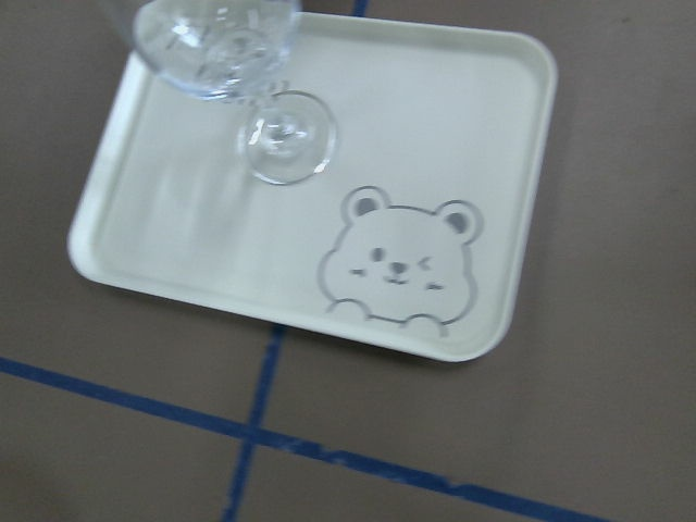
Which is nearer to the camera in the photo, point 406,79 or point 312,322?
point 312,322

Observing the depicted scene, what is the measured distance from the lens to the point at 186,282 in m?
0.373

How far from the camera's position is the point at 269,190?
14.99 inches

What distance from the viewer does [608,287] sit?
0.343m

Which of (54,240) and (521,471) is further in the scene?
(54,240)

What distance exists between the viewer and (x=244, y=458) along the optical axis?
13.66 inches

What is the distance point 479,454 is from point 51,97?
16.96 inches

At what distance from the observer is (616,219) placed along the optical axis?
1.151 feet

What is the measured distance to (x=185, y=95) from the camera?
0.402 metres

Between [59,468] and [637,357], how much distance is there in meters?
0.409

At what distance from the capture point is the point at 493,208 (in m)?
0.361

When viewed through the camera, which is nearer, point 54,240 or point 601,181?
point 601,181

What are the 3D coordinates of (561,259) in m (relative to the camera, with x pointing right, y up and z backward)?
(0.147, 0.000, -0.349)

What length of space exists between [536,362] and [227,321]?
21.8 centimetres

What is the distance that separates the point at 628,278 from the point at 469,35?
0.215 meters

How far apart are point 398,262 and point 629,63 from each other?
229mm

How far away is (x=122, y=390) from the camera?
1.196 feet

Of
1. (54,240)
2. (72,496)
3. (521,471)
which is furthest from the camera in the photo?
(54,240)

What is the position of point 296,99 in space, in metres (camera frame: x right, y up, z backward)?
(-0.041, 0.125, -0.392)

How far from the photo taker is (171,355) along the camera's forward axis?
0.366 m

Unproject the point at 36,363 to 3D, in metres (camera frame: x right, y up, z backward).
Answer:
(-0.234, -0.078, -0.375)

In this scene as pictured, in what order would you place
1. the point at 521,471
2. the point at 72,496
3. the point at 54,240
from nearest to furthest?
the point at 521,471
the point at 72,496
the point at 54,240

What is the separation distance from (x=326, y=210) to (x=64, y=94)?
0.796 feet
